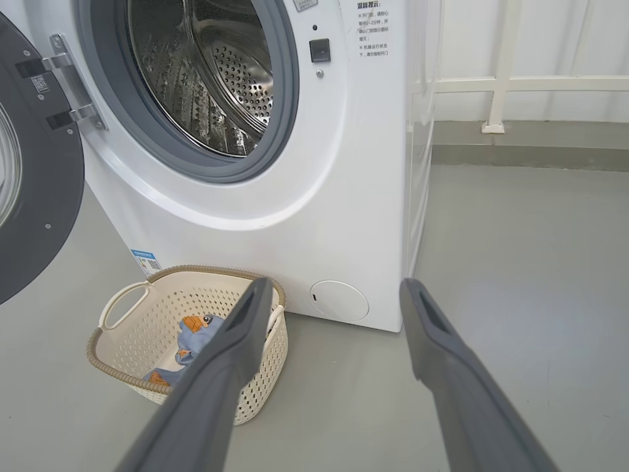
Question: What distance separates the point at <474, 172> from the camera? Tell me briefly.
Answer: The scene depth at the point at <474, 172> is 1005 mm.

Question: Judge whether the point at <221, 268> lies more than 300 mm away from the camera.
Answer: Yes

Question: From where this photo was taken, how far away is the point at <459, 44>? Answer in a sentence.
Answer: The point at <459, 44> appears at a camera distance of 974 mm.

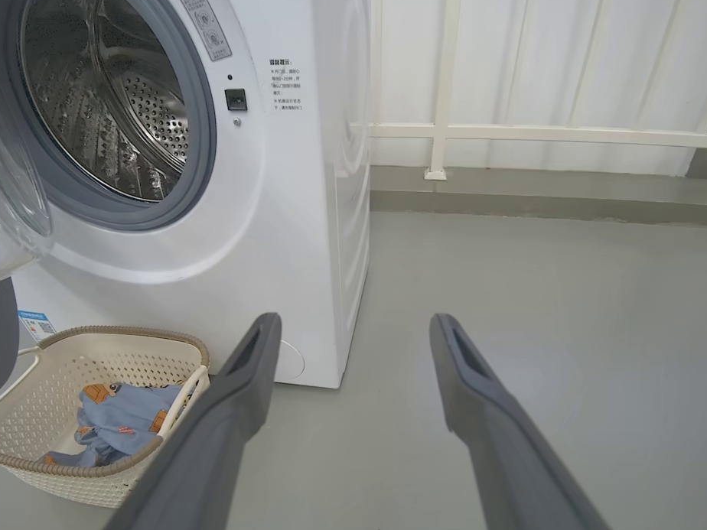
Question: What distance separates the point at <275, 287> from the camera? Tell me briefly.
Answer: The scene depth at the point at <275, 287> is 501 mm.

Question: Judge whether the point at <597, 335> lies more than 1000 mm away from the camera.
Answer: No

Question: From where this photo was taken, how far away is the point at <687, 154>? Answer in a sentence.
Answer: The point at <687, 154> appears at a camera distance of 1182 mm.

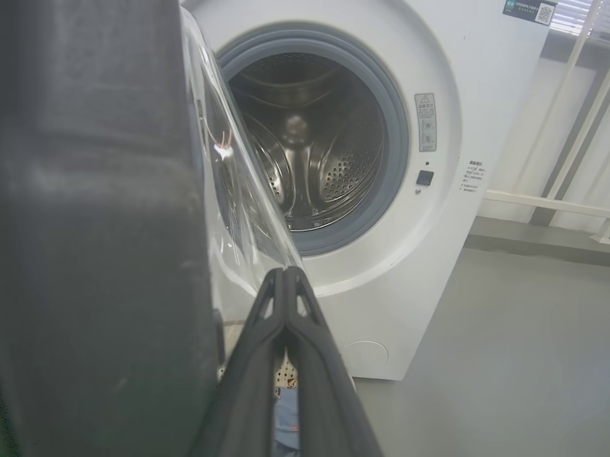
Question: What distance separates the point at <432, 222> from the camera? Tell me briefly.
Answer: The scene depth at the point at <432, 222> is 493 mm.

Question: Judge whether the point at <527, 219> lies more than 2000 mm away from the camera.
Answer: No

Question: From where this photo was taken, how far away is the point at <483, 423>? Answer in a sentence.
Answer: The point at <483, 423> appears at a camera distance of 624 mm.

